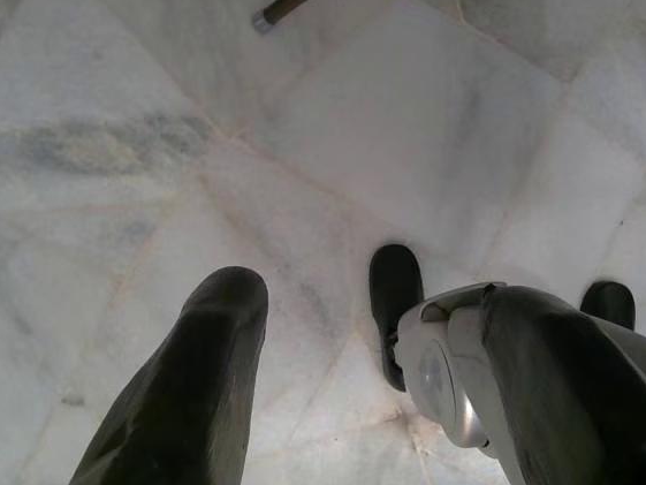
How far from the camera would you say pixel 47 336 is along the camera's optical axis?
2.176 ft

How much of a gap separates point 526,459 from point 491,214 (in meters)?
0.596

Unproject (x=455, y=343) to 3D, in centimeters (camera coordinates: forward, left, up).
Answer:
(27.1, -7.6, -5.8)

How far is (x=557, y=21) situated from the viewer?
2.097 feet

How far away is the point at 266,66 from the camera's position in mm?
641

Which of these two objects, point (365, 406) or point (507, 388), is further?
point (365, 406)

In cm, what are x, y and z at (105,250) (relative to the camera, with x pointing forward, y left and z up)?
(65.8, 30.0, -1.1)

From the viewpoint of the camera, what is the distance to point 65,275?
66.1 cm

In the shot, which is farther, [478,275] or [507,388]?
[478,275]

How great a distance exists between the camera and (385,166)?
0.641 metres

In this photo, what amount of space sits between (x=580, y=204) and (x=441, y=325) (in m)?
0.436

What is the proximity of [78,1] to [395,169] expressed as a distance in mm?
492

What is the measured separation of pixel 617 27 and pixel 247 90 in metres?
0.510

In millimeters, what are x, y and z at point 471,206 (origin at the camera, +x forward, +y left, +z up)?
(641, -201, 48)

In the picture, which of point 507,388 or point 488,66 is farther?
point 488,66

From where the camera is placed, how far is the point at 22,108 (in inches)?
25.93

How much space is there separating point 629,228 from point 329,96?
445 mm

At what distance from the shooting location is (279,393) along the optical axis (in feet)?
2.130

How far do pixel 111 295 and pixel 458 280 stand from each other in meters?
0.477

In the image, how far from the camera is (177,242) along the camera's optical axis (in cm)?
65.2

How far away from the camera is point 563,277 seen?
640 mm
